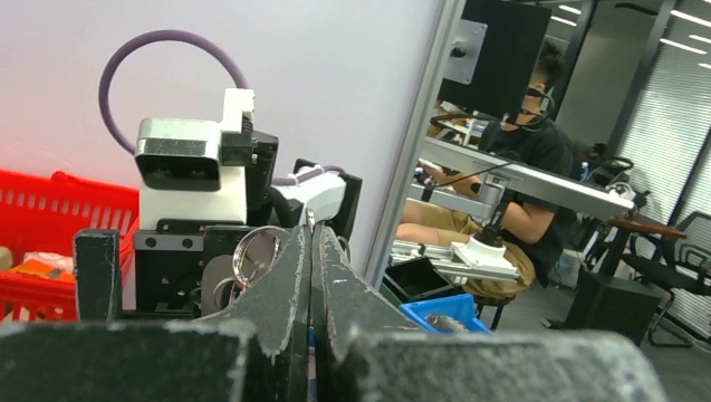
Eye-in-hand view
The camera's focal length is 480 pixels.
1. In three-dimensional space, how far apart are pixel column 480, row 265 and pixel column 449, row 236?
0.16 meters
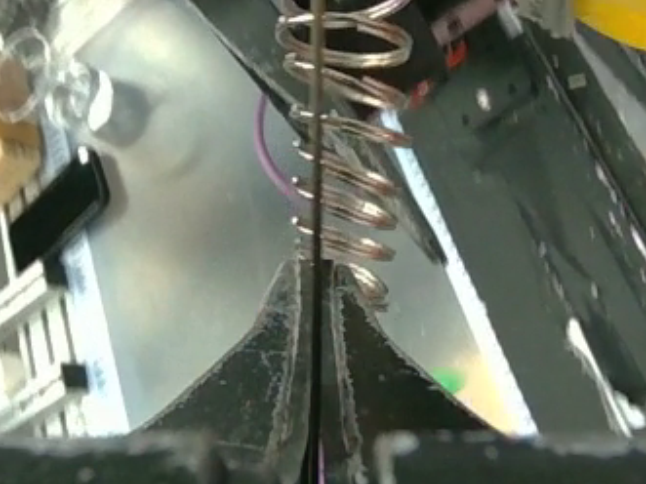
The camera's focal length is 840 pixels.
2. In three-dimensional space, how far apart are pixel column 139, row 201 and pixel column 192, row 262?
0.10 meters
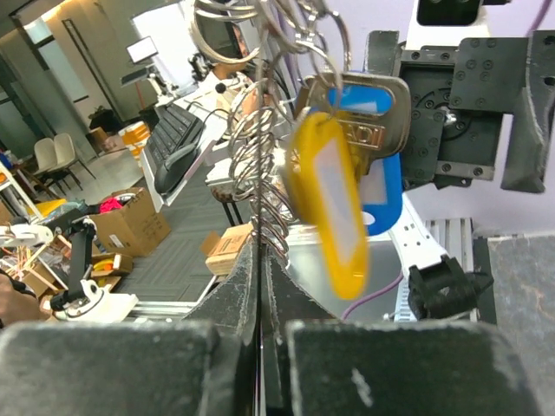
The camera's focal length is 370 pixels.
3. In three-dimensional space, how far apart are pixel column 65, row 88 and pixel column 131, row 235?
3.53 meters
